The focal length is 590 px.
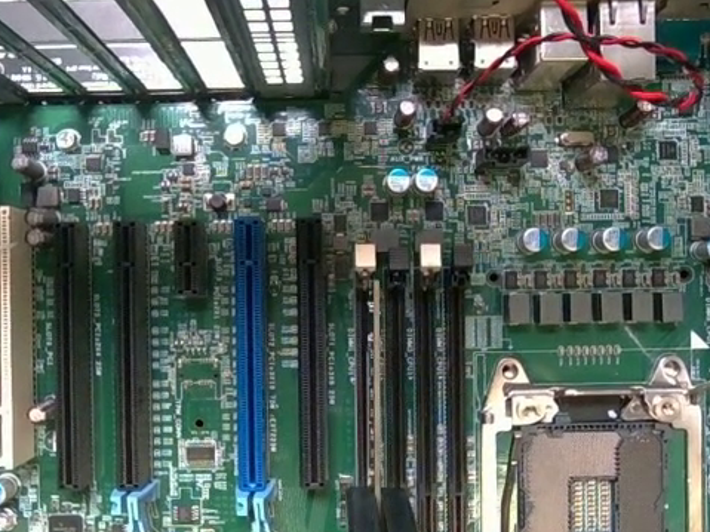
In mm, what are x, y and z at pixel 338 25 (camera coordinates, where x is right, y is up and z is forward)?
(-5, 77, 190)

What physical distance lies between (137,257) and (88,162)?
38mm

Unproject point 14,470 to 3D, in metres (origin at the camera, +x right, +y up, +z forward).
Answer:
(-0.119, -0.071, 0.195)

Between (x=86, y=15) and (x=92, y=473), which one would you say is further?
(x=92, y=473)

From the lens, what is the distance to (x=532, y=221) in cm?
20.5

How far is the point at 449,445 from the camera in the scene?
19.8 cm

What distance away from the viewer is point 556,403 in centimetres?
20.1

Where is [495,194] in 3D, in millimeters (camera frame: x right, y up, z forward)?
(49, 25, 205)

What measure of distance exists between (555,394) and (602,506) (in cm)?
4.2

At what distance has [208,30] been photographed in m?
0.15

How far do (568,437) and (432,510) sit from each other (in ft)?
0.17

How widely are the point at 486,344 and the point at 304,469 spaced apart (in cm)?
7.5

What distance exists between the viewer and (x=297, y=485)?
0.20 meters

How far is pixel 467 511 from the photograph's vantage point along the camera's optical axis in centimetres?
19.8

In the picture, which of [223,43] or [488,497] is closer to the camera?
[223,43]

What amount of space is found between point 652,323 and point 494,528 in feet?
0.29

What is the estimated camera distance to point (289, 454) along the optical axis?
0.651 ft

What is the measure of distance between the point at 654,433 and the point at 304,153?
0.15m

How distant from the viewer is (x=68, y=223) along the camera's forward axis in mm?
192

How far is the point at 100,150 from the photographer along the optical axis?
0.20 m

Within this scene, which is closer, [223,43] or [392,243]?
[223,43]
